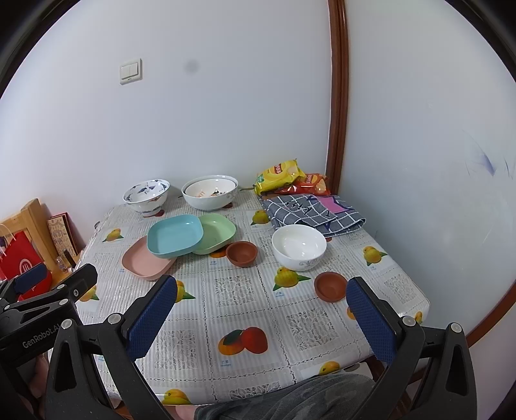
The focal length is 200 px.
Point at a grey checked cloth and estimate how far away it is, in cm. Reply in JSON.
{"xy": [328, 215], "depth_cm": 57.1}
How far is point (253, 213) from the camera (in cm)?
62.8
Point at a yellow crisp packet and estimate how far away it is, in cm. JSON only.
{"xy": [285, 172], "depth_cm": 67.5}
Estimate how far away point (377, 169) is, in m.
0.602
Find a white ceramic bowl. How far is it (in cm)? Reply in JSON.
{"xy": [298, 245], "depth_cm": 47.1}
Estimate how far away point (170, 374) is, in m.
0.220
